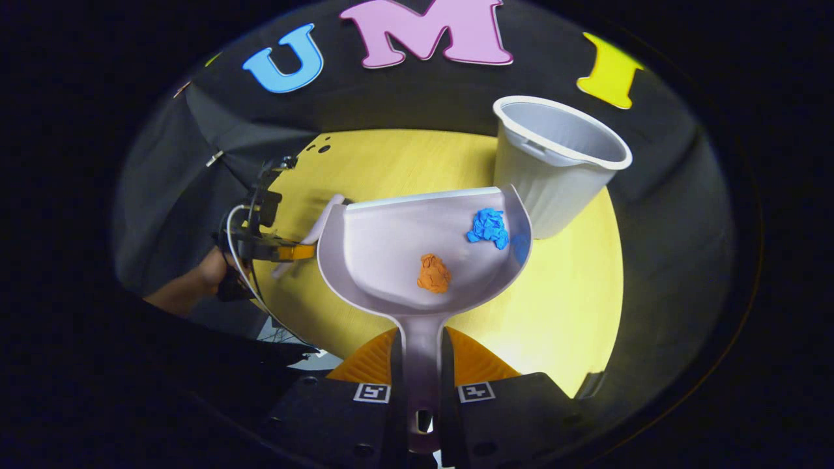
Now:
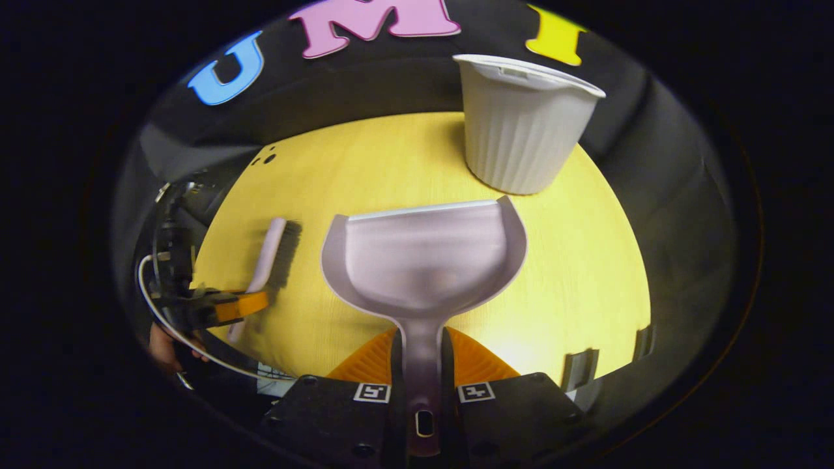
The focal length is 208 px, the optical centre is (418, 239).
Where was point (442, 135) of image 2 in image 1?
[478, 164]
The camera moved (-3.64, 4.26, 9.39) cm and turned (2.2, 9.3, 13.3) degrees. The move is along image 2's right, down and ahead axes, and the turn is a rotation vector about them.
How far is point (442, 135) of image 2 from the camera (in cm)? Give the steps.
Same point in image 1: (478, 164)
Lens distortion: too large to triangulate
Depth ≈ 45.7 cm
